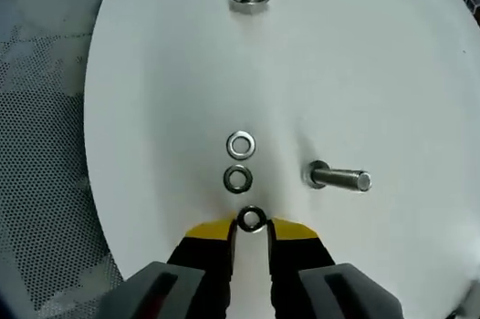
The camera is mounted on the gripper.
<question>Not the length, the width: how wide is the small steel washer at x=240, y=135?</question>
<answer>0.019 meters.</answer>
